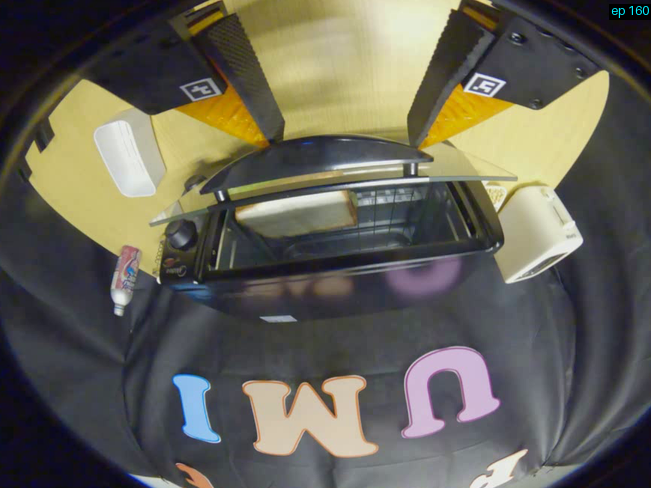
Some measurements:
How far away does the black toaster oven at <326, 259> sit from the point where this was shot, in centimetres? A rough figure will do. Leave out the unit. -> 18
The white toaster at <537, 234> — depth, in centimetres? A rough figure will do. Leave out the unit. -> 32
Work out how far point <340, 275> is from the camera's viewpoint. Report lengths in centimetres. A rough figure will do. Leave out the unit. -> 19
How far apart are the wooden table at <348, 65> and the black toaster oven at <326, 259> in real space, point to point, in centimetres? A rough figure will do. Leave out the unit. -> 21
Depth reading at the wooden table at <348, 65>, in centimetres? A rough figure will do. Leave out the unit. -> 18
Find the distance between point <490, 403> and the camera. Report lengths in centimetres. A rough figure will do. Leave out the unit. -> 42
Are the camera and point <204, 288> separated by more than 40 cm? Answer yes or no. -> no
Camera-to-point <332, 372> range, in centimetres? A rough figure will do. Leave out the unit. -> 56
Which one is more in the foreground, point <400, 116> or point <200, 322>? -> point <400, 116>
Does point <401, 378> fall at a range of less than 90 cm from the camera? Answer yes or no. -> yes
